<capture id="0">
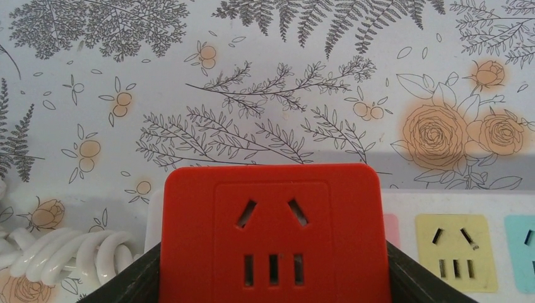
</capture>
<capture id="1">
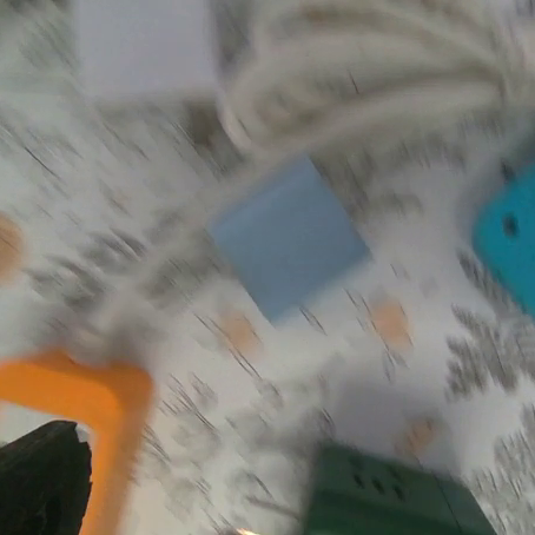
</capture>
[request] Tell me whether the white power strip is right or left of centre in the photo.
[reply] Left.
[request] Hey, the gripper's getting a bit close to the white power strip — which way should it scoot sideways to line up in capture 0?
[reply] Right.
